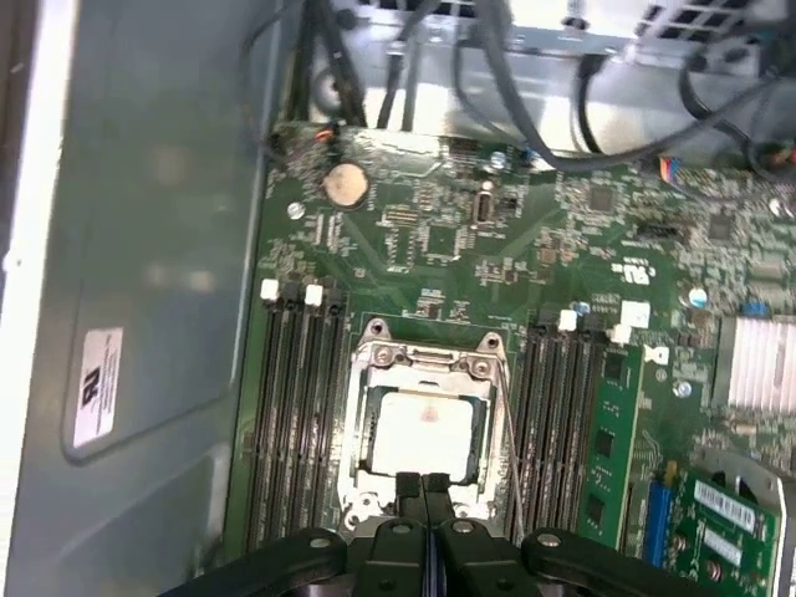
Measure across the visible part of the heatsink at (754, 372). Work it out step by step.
Physical size ≈ 4.2 cm
Opposite edges: (754, 319), (754, 409)
Size in the image = 409 - 319 = 90 px
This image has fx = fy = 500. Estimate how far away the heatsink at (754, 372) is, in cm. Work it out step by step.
Depth = focal length * physical size / size in the image = 500 * 4.2 / 90 = 23.3 cm
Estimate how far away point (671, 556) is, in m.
0.217
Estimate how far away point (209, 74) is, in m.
0.172
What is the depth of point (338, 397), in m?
0.238
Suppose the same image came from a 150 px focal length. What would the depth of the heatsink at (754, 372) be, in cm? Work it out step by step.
Depth = focal length * physical size / size in the image = 150 * 4.2 / 90 = 7.0 cm
